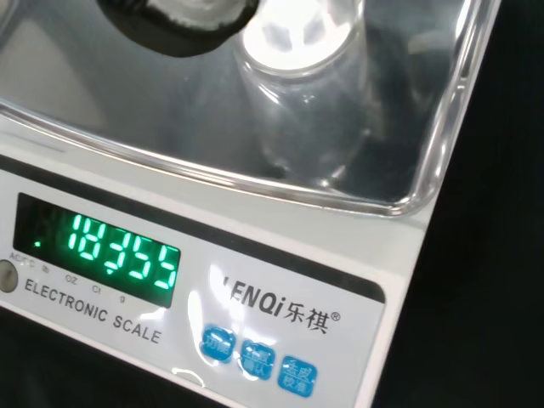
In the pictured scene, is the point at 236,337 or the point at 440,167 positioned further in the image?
the point at 236,337

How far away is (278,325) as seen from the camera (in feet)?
0.615

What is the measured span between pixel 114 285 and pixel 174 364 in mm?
40

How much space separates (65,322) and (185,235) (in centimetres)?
7.1

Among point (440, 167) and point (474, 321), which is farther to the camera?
point (474, 321)

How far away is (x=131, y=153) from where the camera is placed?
0.594 ft

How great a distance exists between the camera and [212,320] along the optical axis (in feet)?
0.645

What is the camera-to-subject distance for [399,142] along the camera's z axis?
16.9cm

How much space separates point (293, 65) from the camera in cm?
18.7

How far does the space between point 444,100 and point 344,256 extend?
0.061m

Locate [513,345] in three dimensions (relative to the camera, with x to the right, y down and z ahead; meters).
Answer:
(0.095, 0.056, 0.209)

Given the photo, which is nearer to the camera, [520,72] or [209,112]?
[209,112]

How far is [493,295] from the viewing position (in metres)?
0.216

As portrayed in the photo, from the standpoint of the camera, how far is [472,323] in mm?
214

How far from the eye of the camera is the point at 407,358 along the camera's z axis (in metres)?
0.214

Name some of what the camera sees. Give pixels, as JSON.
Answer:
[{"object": "beaker", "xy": [319, 118]}]

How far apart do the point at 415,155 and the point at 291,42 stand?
0.062m

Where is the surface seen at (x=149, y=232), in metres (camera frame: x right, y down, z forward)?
(-0.048, 0.011, 0.201)
